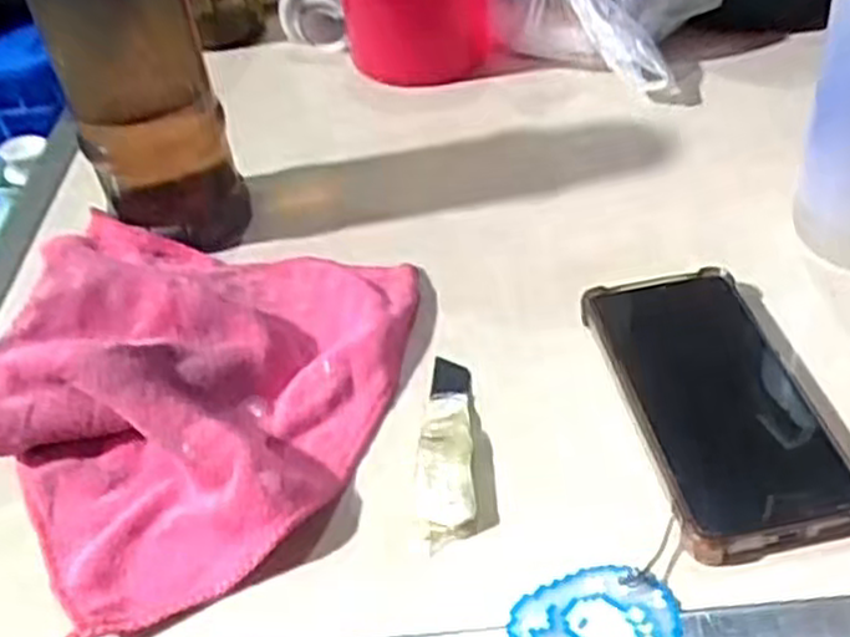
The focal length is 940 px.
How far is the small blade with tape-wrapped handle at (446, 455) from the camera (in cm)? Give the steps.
Edges: (441, 357), (449, 543)
Real size ≈ 8.1 cm
Size in pixels = sqrt((449 - 441)^2 + (543 - 357)^2) = 186 px
Distance = focal length * real size / size in pixels = 940 * 8.1 / 186 = 40.9 cm
